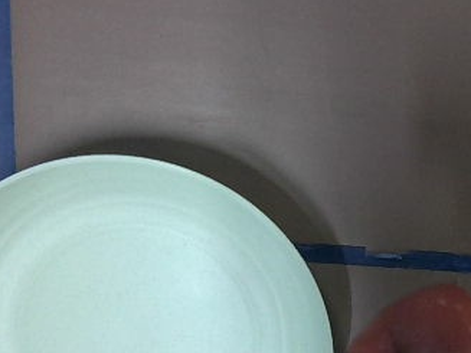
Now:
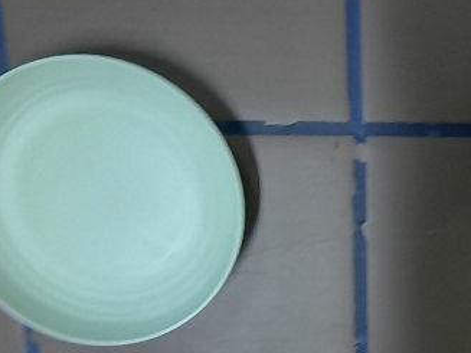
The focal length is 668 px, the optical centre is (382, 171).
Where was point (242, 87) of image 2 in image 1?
[339, 201]
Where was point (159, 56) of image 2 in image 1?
[226, 153]
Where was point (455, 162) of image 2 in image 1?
out of view
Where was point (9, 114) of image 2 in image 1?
[10, 223]
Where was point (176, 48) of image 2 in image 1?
[252, 143]
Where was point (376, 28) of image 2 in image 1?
out of view
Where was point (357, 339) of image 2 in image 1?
out of view
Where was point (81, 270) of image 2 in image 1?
out of view
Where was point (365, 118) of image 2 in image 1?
out of view
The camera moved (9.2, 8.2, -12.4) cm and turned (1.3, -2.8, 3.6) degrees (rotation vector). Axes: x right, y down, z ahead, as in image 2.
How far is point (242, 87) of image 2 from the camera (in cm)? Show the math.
Match in image 1: (339, 201)
Lens distortion: small
Corrected for the turn = (339, 201) rotated by (-1.3, 2.8, -3.6) degrees = (374, 218)
Parallax in x = 374 - 242 = 132 px
Pixels from centre = 374 - 382 = -8 px
Depth = (focal length * move right - pixels from centre * move ahead) / parallax = (668 * 9.2 - (-8) * (-12.4)) / 132 = (6145.6 - 99.2) / 132 = 6046.4 / 132 = 45.8 cm
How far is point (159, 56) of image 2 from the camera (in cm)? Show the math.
Match in image 1: (226, 153)
Lens distortion: small
Corrected for the turn = (226, 153) rotated by (-1.3, 2.8, -3.6) degrees = (260, 177)
Parallax in y = 177 - 56 = 121 px
Pixels from centre = 177 - 171 = 6 px
Depth = (focal length * move down - pixels from centre * move ahead) / parallax = (668 * 8.2 - 6 * (-12.4)) / 121 = (5477.6 - (-74.4)) / 121 = 5552 / 121 = 45.9 cm
